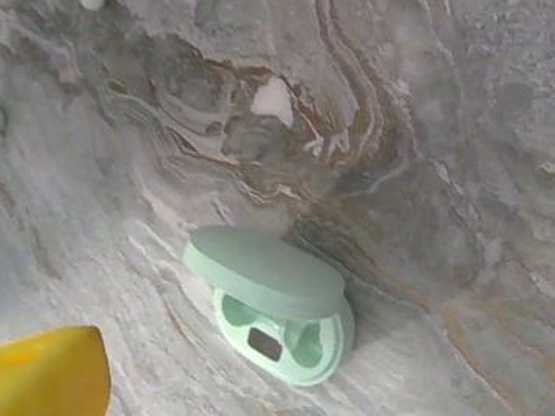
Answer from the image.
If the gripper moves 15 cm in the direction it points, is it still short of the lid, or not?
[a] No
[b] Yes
[a]
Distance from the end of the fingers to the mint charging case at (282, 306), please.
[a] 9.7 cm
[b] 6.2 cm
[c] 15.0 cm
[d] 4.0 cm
[a]
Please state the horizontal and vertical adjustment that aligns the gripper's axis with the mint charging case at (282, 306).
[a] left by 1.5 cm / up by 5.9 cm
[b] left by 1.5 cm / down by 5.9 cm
[b]
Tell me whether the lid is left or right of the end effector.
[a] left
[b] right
[a]
